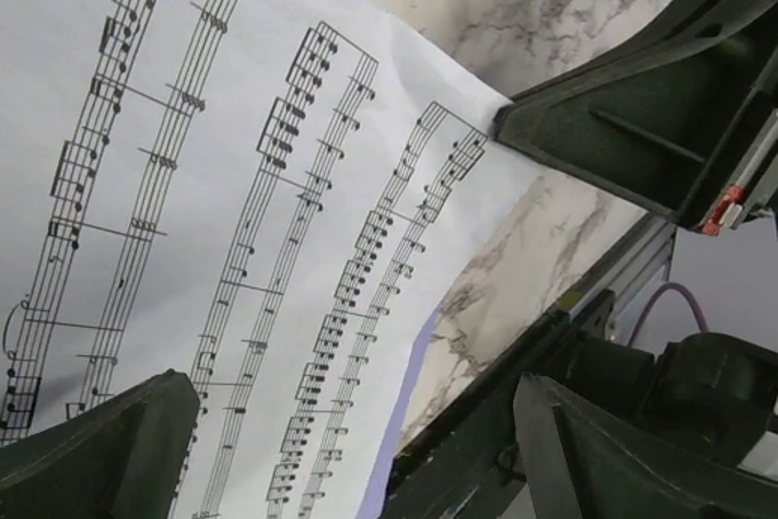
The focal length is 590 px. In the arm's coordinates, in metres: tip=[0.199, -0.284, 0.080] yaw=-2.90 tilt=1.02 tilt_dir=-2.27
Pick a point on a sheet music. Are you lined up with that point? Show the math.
Sheet music: at (178, 157)
Going straight down, the gripper lands at: (195, 333)
Offset right in the picture ≈ -0.002 m
Offset up in the picture ≈ 0.054 m
Picture right, in the arm's axes = (cos(yaw), sin(yaw)) = (cos(-2.90), sin(-2.90)) = (-0.971, -0.239)
Picture up, in the arm's axes = (-sin(yaw), cos(yaw)) = (0.239, -0.971)
Move = offset right × picture right + offset up × picture up = -0.002 × (-0.971, -0.239) + 0.054 × (0.239, -0.971) = (0.015, -0.052) m
Target = tip + move = (0.199, -0.284) + (0.015, -0.052) = (0.214, -0.336) m
Length of the move = √(0.015² + (-0.052)²) = 0.054 m
Lined up (within 0.02 m)? 0.054 ≥ 0.02, so no
